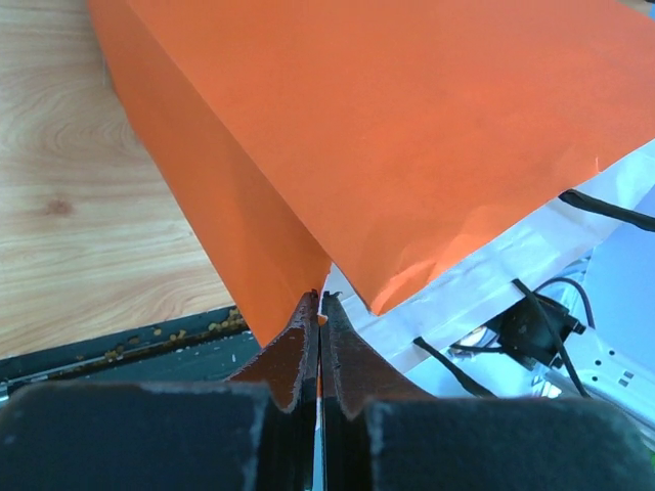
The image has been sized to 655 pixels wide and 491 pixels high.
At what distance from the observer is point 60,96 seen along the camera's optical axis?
0.965 ft

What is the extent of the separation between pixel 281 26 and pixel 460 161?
86 millimetres

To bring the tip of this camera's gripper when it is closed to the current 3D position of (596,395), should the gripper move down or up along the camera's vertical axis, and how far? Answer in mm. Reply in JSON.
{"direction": "down", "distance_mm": 147}

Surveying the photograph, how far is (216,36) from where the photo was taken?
16.2 cm

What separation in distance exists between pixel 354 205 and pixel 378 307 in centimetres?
3.0

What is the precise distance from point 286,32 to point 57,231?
25.4cm

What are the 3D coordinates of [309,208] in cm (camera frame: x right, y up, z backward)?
(-0.5, 1.1, -12.6)

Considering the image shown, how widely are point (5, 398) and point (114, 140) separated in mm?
224

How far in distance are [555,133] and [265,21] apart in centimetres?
10.9

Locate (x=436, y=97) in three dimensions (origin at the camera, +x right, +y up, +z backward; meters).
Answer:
(0.035, 0.048, -0.144)

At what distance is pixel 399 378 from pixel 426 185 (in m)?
0.064

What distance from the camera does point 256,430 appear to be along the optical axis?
3.2 centimetres

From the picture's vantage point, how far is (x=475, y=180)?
0.418 ft

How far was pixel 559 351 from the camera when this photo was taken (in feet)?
1.680

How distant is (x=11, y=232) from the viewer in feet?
1.008

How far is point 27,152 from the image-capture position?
29.5cm

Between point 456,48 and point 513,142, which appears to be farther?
point 456,48

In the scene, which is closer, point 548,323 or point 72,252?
point 72,252

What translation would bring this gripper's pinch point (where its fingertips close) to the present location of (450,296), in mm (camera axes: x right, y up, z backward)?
(71, -9, -96)

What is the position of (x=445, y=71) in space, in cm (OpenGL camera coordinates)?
(4.0, 6.0, -15.1)

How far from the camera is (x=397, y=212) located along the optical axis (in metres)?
0.123

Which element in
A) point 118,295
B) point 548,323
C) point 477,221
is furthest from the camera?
point 548,323

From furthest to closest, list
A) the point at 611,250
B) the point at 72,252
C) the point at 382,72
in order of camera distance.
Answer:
the point at 611,250 > the point at 72,252 > the point at 382,72

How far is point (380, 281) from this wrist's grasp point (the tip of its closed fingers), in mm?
40

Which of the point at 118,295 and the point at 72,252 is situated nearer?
the point at 72,252

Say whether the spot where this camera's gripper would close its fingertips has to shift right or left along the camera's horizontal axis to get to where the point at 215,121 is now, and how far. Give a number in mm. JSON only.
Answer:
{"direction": "left", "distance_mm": 35}

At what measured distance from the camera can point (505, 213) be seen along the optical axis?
12.3 centimetres
